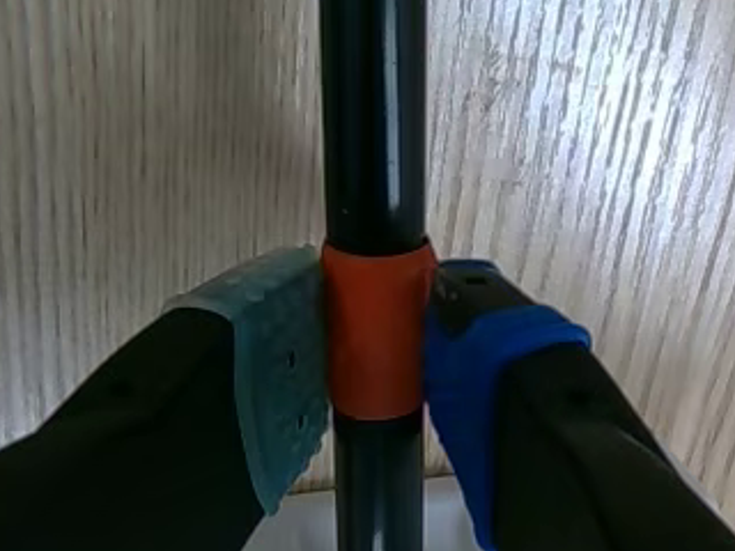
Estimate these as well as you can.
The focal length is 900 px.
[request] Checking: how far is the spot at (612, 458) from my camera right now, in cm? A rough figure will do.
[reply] 7 cm
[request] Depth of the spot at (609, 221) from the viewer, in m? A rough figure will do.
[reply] 0.14 m
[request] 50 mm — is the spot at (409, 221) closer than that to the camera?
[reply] no
